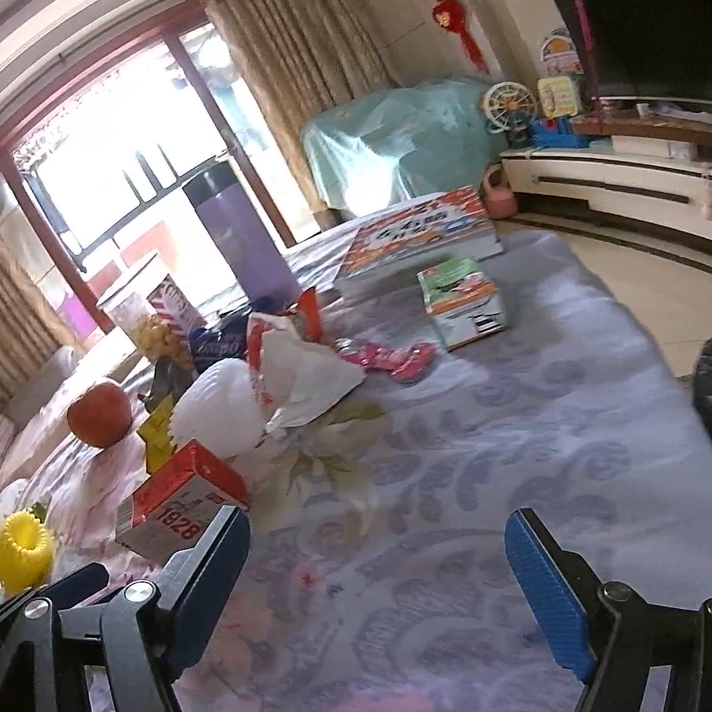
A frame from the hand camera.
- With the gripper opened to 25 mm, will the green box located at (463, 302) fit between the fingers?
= no
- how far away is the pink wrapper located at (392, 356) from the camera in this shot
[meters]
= 0.277
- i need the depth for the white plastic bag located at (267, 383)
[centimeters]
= 23.8
